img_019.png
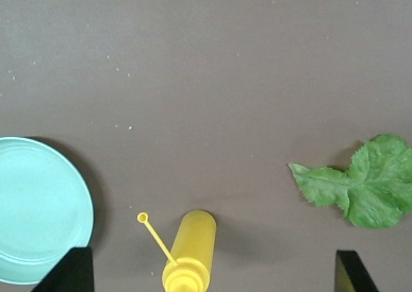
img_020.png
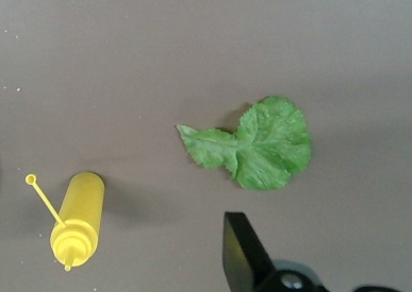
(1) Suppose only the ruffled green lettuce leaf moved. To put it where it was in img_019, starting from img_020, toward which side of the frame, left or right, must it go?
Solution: right
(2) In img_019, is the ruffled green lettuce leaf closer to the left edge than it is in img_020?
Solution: no
